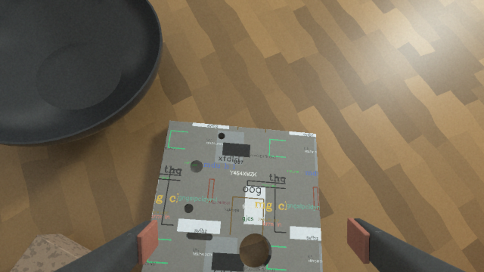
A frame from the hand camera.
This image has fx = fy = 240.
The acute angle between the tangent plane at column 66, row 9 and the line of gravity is 54°.
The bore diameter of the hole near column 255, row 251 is 2.4 cm.
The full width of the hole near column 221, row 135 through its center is 0.6 cm.
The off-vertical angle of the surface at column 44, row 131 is 57°.
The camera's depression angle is 69°.
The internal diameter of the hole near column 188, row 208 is 0.7 cm.
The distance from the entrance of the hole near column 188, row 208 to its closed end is 0.6 cm.
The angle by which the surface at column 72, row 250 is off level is 89°.
